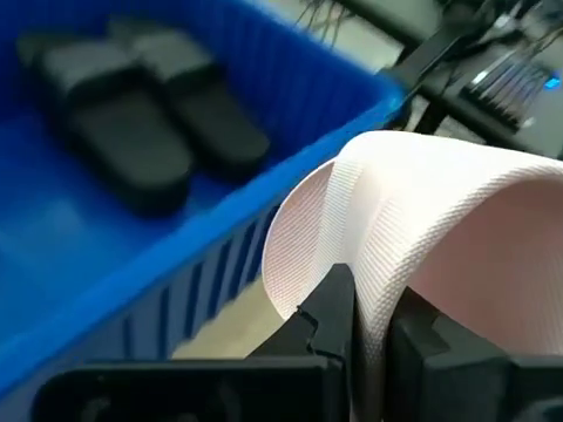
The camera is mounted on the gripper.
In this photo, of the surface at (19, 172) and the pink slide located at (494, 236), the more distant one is the surface at (19, 172).
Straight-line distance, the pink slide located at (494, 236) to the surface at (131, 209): 42 centimeters.
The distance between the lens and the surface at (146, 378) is 4 centimeters.
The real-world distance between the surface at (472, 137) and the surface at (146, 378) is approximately 93 centimeters.
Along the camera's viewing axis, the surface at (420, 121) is 87 centimeters out.
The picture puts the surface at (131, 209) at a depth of 47 centimeters.
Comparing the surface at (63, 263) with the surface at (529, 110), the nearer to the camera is the surface at (63, 263).
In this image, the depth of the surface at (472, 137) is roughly 83 centimeters.
